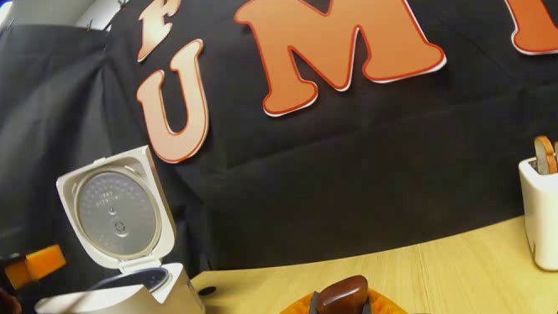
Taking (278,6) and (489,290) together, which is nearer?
(489,290)

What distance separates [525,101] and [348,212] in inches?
17.53

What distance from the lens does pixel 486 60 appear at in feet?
1.14

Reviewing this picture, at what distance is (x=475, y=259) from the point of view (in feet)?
1.15

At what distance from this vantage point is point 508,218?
0.39 meters

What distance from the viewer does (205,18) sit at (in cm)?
58.4

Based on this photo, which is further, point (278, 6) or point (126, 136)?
point (126, 136)

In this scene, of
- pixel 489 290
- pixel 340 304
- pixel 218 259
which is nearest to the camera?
pixel 340 304

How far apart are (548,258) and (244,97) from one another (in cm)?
64.5

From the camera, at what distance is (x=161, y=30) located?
2.255ft

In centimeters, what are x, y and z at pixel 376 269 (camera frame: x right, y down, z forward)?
(18.6, 25.7, 46.7)

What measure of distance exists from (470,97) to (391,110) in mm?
152

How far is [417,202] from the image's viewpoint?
1.537 feet

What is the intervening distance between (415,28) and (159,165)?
2.425 ft

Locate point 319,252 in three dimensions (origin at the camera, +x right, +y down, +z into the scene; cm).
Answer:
(8.8, 24.9, 58.0)

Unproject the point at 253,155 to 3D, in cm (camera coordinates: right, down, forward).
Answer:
(-5.5, -0.3, 57.1)

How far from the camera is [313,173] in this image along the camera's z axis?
0.53 meters

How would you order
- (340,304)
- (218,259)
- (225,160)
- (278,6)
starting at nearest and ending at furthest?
(340,304) < (278,6) < (225,160) < (218,259)

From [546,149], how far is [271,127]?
1.672ft

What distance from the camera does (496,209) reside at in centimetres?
40.3

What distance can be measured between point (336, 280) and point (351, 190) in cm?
21.3

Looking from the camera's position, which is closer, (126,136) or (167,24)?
(167,24)

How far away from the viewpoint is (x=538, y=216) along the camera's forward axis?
237 millimetres
